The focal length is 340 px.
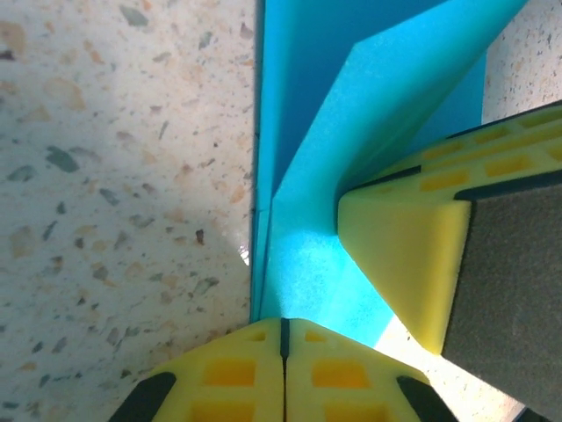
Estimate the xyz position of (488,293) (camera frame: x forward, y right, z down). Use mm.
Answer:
(62, 38, 15)

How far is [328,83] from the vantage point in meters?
0.082

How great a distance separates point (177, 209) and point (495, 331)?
0.216 ft

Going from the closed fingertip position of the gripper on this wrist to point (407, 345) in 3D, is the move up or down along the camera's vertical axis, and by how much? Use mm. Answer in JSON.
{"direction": "down", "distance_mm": 23}

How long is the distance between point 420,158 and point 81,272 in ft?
0.282

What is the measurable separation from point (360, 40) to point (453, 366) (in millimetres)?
173

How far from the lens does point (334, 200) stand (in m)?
0.092

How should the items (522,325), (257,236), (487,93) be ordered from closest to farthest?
1. (522,325)
2. (257,236)
3. (487,93)

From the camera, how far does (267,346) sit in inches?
2.90

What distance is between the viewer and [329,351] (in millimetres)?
72

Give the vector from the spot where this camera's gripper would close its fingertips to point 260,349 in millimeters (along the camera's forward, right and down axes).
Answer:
(-21, -6, -5)

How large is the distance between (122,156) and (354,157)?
2.20 inches

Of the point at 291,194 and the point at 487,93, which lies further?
the point at 487,93

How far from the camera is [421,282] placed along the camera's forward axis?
0.227 ft

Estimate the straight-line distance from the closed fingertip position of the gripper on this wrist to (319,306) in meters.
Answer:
0.014

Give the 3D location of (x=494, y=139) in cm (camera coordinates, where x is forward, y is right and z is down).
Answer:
(8.4, 5.3, -1.8)

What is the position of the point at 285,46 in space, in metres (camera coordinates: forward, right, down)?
(0.073, 0.001, -0.035)

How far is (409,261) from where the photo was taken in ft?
0.232

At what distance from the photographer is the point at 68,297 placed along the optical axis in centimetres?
6.2

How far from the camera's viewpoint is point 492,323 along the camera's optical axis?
0.064 metres

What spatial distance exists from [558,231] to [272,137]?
55mm

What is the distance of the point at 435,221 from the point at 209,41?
0.054 metres

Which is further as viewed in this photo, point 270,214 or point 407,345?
point 407,345

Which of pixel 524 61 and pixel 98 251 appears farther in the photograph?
pixel 524 61

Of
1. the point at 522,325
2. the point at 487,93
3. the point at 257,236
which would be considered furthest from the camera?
the point at 487,93

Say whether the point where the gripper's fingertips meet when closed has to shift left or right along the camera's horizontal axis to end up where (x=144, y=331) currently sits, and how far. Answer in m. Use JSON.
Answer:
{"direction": "left", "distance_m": 0.030}

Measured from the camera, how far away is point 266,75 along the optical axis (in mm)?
72
